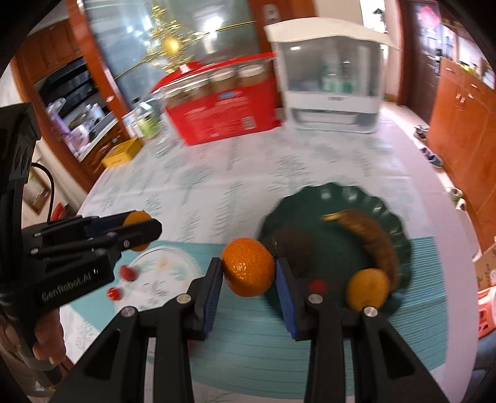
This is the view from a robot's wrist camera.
If this image were shown on a transparent display and viewed from its back, is the orange at (248, 263) to the left or right of the brown banana? Answer: right
If the arm drove the camera straight at either of the brown banana or the orange at (248, 263) at the same speed, which would leave less time to stop before impact? Answer: the orange
From the camera's viewpoint, would 'go left of the orange at (248, 263)' be a good hint for finding the brown banana? Answer: no
If the camera faces along -z, as in OpenGL, which would have the smaller z coordinate, the orange at (248, 263) or the brown banana? Answer: the brown banana
